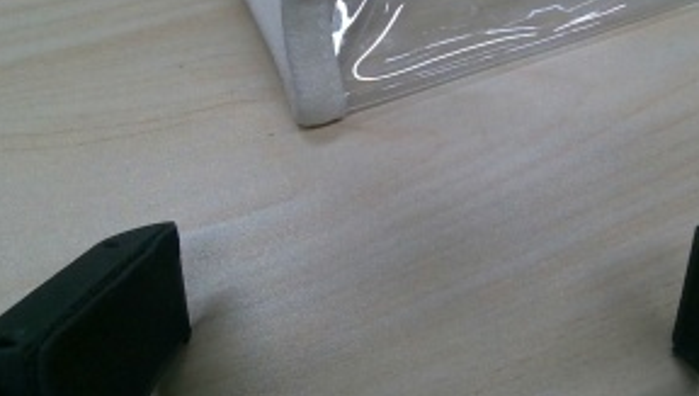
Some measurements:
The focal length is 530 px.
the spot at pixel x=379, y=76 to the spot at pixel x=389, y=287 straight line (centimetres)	5
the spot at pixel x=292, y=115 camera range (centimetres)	13
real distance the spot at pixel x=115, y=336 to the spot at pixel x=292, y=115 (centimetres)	7
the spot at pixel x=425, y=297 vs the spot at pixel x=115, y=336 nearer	spot at pixel x=115, y=336
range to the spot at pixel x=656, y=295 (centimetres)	10
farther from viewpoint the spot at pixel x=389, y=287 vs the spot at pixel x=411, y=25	spot at pixel x=411, y=25
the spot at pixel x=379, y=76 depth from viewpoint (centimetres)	13
